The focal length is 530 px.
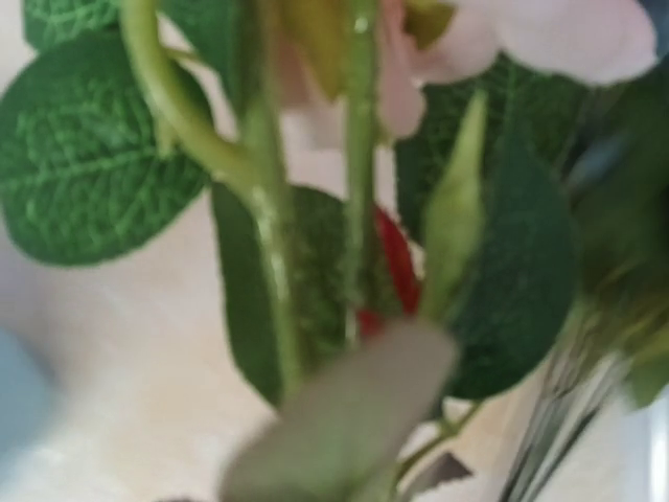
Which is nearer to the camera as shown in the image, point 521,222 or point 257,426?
point 521,222

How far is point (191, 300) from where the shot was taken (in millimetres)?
215

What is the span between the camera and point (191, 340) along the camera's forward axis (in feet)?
0.705

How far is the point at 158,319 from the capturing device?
0.214 metres

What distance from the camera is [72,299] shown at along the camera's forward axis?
21.2cm

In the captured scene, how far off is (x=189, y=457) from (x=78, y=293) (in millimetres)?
84

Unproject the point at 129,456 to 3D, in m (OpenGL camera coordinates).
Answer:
(-0.087, -0.089, -0.214)

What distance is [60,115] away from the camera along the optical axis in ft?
0.185

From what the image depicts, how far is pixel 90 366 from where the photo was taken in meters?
0.213

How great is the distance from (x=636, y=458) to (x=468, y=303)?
22.8cm

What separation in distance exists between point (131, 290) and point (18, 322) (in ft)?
0.181

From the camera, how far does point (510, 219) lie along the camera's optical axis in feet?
0.199

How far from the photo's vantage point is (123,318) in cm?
21.3

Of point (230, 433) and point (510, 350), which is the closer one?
point (510, 350)

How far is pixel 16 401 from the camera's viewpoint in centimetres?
21.1

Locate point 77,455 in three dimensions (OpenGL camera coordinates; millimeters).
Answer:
(-110, -90, -213)

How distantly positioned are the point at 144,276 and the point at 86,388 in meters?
0.056

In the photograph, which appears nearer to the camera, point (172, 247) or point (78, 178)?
point (78, 178)

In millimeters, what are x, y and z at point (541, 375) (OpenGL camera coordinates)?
(93, -54, -220)

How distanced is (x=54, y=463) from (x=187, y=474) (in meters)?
0.061

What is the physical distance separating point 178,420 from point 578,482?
0.600 feet
